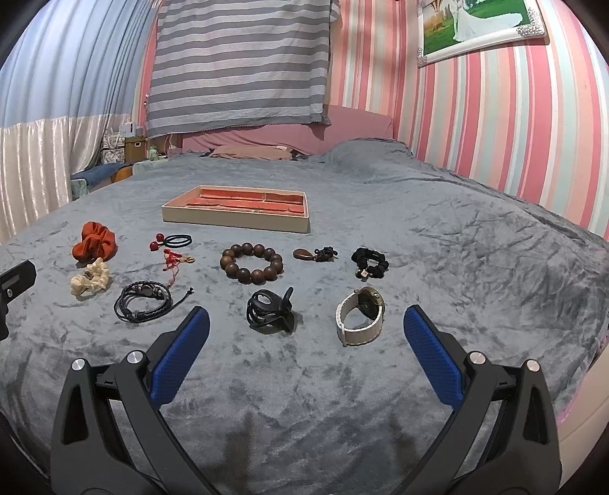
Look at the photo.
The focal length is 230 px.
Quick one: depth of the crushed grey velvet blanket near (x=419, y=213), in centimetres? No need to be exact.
~56 centimetres

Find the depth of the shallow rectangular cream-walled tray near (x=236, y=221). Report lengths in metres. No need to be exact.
~0.47 metres

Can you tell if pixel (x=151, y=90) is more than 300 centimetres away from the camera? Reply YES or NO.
NO

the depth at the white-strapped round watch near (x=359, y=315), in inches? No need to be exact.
~11 inches

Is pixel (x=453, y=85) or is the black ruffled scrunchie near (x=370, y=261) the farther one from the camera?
Pixel (x=453, y=85)

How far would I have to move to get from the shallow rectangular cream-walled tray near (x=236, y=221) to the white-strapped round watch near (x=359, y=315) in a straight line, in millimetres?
~312 millimetres

